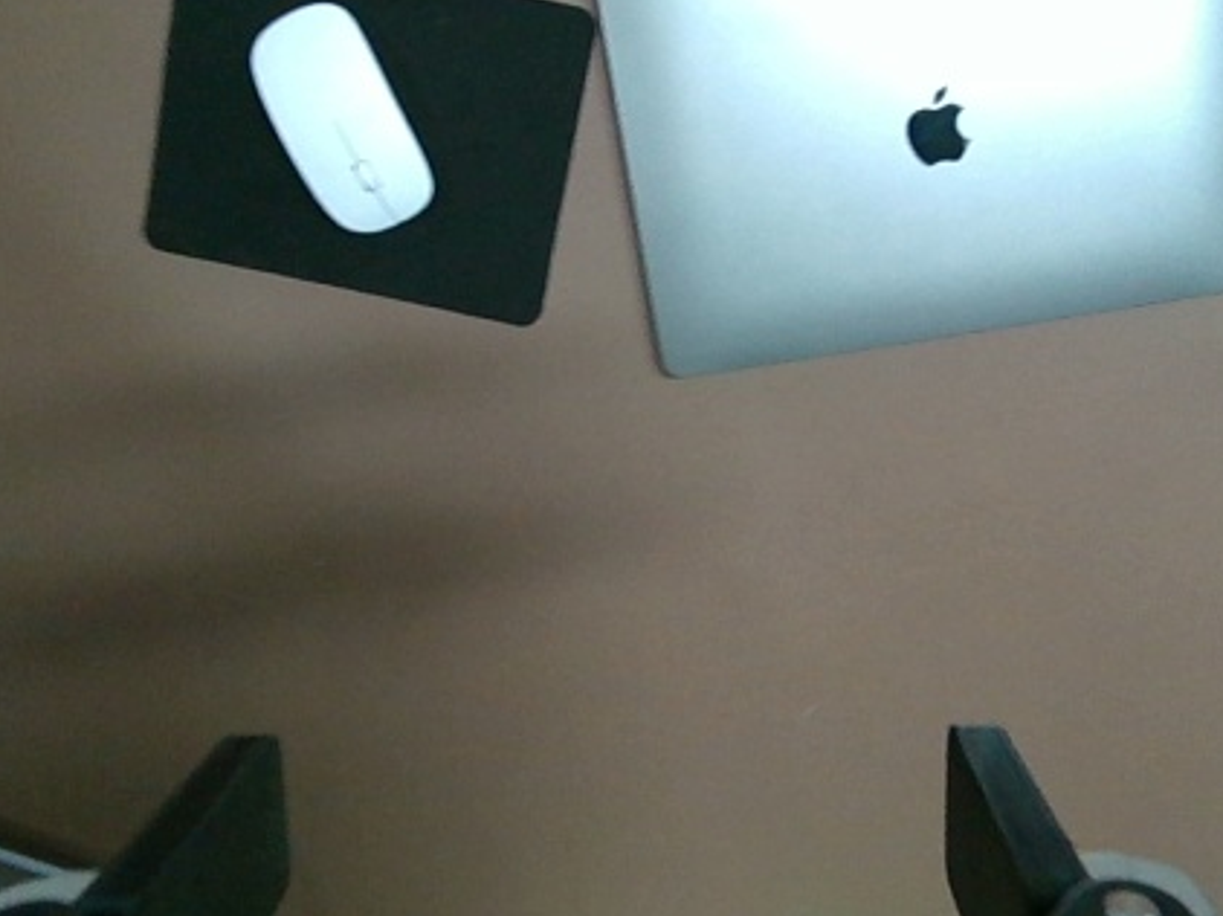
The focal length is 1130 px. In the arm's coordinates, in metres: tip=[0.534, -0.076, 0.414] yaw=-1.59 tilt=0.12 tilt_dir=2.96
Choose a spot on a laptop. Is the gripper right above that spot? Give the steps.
Laptop: at (946, 117)
Going straight down, the gripper lands at: (688, 284)
Gap right in the image ≈ 0.128 m
Gap up in the image ≈ 0.080 m
Image right, in the arm's axes = (cos(yaw), sin(yaw)) = (cos(-1.59), sin(-1.59)) = (-0.019, -1.000)
Image up, in the arm's axes = (-sin(yaw), cos(yaw)) = (1.000, -0.019)
Move = gap right × image right + gap up × image up = 0.128 × (-0.019, -1.000) + 0.080 × (1.000, -0.019) = (0.078, -0.130) m
Target = tip + move = (0.534, -0.076) + (0.078, -0.130) = (0.612, -0.206) m
Length of the move = √(0.078² + (-0.130)²) = 0.152 m
Lined up (within 0.02 m)? 0.152 ≥ 0.02, so no
